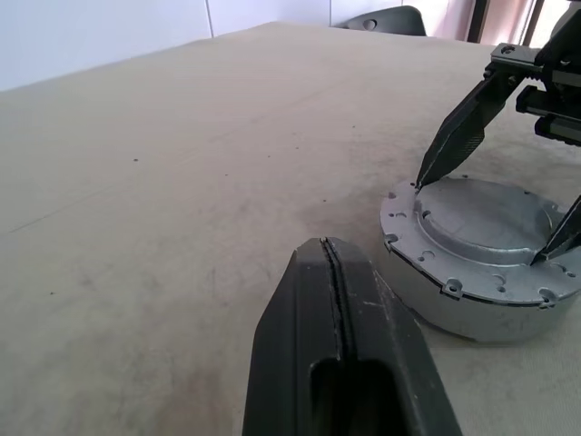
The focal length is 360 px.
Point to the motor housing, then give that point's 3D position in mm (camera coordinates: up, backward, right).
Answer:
(462,303), at (-34, -146, 73)

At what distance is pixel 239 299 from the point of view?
0.615ft

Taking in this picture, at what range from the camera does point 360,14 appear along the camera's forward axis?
0.95 metres

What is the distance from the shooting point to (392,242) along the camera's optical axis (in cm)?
16.9

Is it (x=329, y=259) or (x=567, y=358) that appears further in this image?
(x=567, y=358)

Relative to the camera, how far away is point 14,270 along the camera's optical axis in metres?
0.21

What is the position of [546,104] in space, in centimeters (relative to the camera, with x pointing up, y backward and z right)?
(6.2, -18.3, 13.7)

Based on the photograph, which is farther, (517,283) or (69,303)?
(69,303)

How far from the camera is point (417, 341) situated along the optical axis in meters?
0.06

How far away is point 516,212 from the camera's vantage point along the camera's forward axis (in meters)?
0.17

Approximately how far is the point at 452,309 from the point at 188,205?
0.597 feet

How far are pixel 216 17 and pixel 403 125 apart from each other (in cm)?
52.9

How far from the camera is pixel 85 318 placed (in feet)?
0.60

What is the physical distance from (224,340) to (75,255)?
118 mm

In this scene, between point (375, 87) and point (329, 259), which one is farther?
point (375, 87)

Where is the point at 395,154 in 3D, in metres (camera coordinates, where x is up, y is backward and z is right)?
(0.056, -0.297, 0.090)

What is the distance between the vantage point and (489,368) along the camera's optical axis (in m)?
0.15

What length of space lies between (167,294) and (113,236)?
0.227ft
